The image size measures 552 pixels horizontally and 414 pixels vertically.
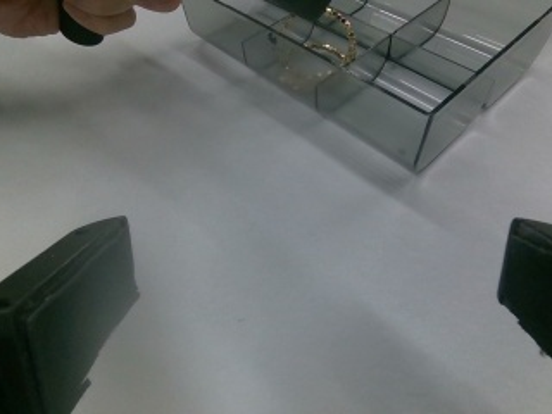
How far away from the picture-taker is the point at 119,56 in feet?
0.863

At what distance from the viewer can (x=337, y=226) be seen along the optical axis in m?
0.170

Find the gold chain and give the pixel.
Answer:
(330,38)

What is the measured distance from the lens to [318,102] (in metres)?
0.200

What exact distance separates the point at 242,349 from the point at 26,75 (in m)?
0.248

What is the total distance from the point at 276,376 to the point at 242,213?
0.075 m

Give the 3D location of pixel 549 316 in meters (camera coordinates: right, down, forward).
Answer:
(0.051, 0.021, 0.069)

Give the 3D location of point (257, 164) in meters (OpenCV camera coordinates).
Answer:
(-0.009, -0.022, 0.195)

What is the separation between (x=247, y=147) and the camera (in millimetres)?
202

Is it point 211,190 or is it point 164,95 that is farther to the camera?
point 164,95

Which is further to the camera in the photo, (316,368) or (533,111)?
(533,111)

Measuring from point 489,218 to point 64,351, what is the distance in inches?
6.54

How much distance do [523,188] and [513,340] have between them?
0.073 m

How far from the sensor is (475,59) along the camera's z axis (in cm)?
22.1

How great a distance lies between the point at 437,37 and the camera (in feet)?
0.772

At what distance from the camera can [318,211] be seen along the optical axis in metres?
0.175

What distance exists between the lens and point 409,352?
137 mm

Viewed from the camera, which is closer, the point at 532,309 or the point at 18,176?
the point at 532,309
